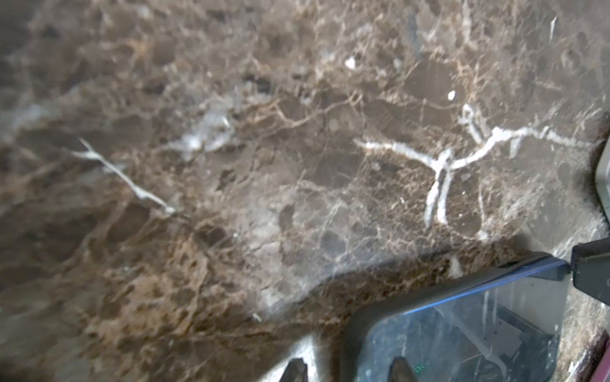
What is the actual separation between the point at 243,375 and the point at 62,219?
64 mm

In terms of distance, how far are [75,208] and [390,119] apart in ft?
0.333

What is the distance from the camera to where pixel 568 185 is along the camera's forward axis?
18.2 centimetres

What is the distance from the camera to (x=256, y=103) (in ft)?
0.326

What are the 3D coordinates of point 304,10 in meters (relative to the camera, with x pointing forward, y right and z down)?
(0.105, 0.001, -0.056)

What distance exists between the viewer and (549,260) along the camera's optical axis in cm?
15.0

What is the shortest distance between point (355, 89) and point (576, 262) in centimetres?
15.0

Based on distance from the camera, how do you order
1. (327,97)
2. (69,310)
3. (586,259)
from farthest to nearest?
(586,259)
(327,97)
(69,310)

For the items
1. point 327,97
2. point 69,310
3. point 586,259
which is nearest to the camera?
point 69,310

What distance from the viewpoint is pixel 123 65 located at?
86 millimetres

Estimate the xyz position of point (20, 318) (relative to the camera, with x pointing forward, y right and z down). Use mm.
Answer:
(79, -64, 27)

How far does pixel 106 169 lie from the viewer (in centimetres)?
8.5

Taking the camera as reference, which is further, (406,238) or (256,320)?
(406,238)

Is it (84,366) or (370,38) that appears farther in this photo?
(370,38)

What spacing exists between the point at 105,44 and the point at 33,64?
1.5 cm

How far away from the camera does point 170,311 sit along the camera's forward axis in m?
0.091

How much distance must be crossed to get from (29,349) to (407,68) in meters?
0.140

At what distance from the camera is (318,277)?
0.359 feet

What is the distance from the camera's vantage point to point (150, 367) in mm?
90

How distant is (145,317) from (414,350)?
0.088 m

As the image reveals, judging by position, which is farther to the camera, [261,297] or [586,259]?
[586,259]

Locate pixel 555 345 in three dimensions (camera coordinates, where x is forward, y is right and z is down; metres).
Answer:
(0.159, 0.146, 0.084)

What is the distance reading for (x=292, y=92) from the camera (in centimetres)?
10.4
